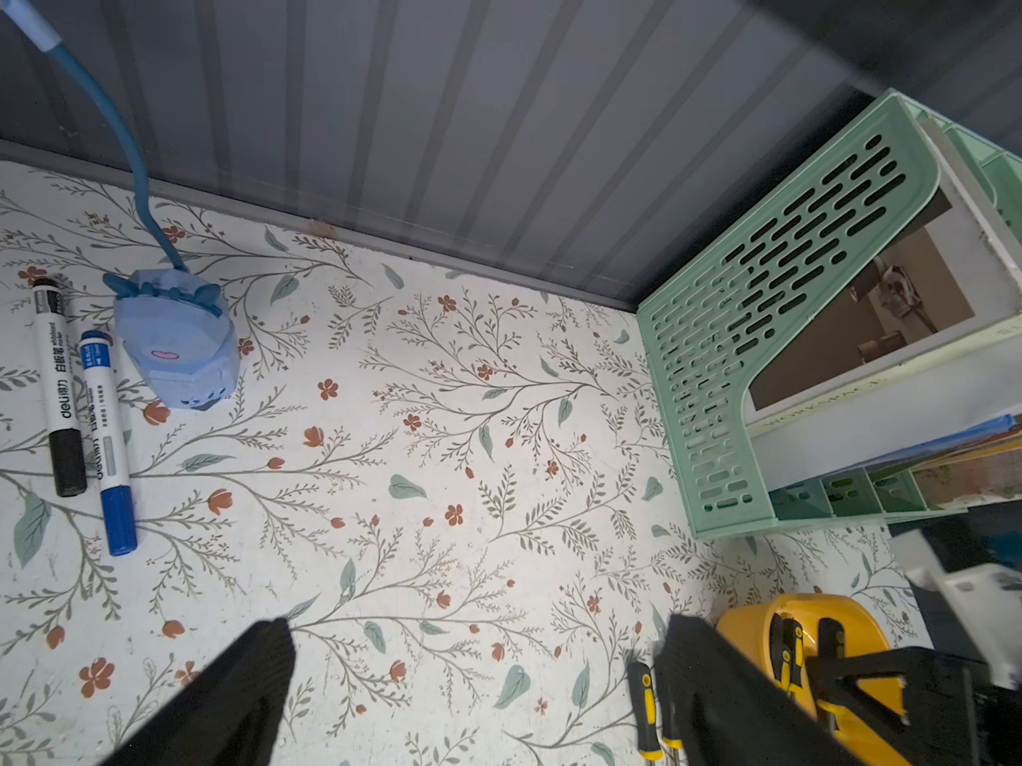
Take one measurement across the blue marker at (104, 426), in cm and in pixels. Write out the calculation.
Physical span: about 14.0 cm
Endpoints: (91, 330), (123, 555)
Span in the image = sqrt((123 - 91)^2 + (555 - 330)^2) = 227 px
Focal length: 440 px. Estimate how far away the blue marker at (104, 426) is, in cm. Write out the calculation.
Distance = focal length * physical span / span in the image = 440 * 14.0 / 227 = 27.1 cm
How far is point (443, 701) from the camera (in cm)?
30.3
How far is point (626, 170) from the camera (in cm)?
39.2
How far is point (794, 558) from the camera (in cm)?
47.6
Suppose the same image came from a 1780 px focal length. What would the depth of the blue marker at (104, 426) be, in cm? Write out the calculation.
Distance = focal length * physical span / span in the image = 1780 * 14.0 / 227 = 109.8 cm
